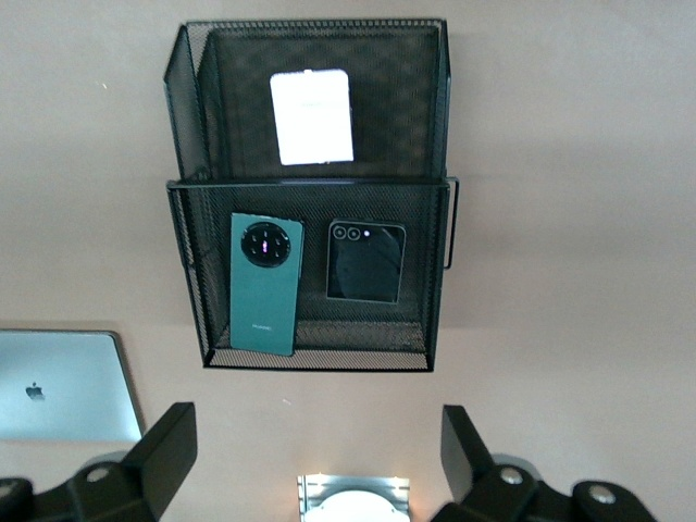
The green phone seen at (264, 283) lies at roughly 423 millimeters from the camera.
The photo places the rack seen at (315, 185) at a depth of 367 millimeters.
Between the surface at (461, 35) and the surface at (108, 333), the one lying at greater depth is the surface at (108, 333).
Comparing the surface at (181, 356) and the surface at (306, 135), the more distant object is the surface at (181, 356).
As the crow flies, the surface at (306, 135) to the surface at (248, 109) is 113 millimeters.
